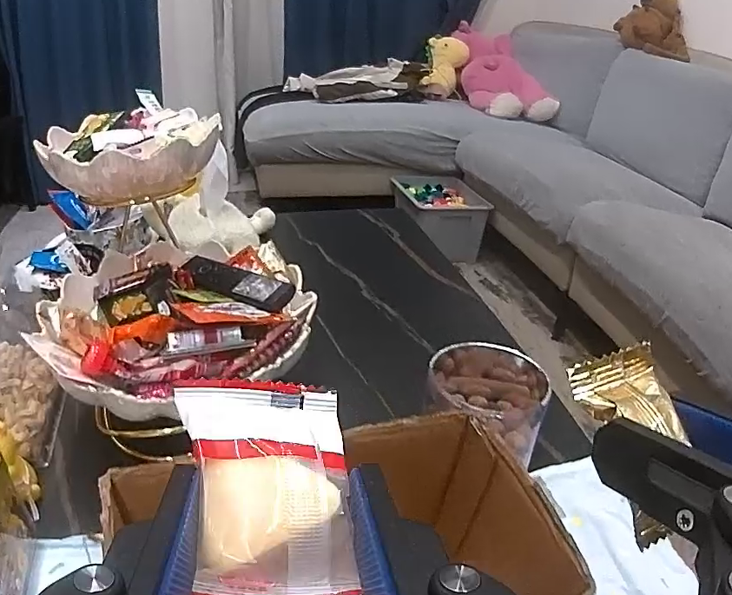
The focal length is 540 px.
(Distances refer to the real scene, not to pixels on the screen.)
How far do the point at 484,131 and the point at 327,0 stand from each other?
1109mm

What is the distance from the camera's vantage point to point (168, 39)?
2.08 m

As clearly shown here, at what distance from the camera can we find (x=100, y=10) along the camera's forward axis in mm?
1917

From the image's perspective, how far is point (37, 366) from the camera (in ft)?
1.72

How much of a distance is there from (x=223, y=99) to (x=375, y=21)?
2.784 feet

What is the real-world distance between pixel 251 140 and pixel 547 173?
3.238 feet

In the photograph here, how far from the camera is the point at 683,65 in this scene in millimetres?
1543

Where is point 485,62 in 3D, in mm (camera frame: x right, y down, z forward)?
(566, -1047, 2204)

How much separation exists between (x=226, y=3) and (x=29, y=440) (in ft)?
7.36

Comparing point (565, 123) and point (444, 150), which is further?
point (565, 123)

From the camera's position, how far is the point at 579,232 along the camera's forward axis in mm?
1235

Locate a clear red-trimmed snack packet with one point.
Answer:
(265, 492)

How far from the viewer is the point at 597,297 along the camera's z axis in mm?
1237

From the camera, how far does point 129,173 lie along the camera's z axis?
440mm

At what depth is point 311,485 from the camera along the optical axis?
0.371ft

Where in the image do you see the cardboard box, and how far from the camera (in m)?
[499, 509], 0.313 m

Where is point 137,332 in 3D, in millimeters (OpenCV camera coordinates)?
(-199, 29, 437)

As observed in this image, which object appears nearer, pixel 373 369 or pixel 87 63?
pixel 373 369

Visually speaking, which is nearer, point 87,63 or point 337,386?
point 337,386
